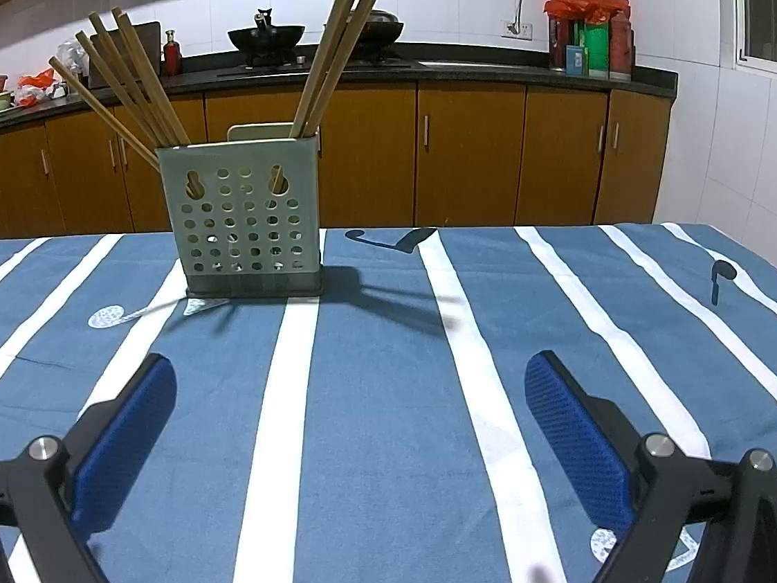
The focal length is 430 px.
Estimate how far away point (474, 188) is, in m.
1.58
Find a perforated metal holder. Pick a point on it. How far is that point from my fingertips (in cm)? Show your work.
Where the fingertips would meet: at (354, 357), depth ~ 12.9 cm
Perforated metal holder: at (248, 240), depth ~ 35.7 cm
Forward = object depth - fingertip depth = 35.7 - 12.9 = 22.8 cm
Right of the fingertips ~ -8.9 cm
Down from the fingertips ~ -3.6 cm
Distance = sqrt(forward**2 + right**2 + down**2) = sqrt(22.8**2 + (-8.9)**2 + (-3.6)**2) = 24.7 cm
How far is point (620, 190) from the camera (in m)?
1.58
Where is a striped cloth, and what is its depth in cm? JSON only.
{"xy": [352, 503], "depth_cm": 19.4}
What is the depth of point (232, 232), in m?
0.35
